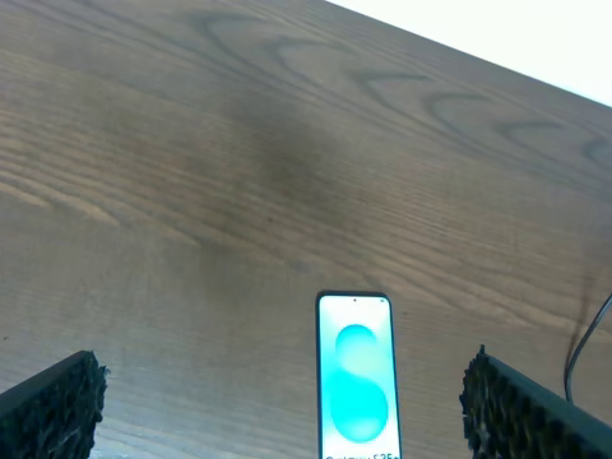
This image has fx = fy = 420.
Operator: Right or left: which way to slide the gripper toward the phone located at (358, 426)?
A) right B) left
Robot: A
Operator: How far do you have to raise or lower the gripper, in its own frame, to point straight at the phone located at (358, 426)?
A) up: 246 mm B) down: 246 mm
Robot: B
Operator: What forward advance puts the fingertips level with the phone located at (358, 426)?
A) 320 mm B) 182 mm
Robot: B
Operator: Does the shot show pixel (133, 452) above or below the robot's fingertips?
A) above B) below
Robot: B
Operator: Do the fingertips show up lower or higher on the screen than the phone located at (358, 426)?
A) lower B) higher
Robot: B
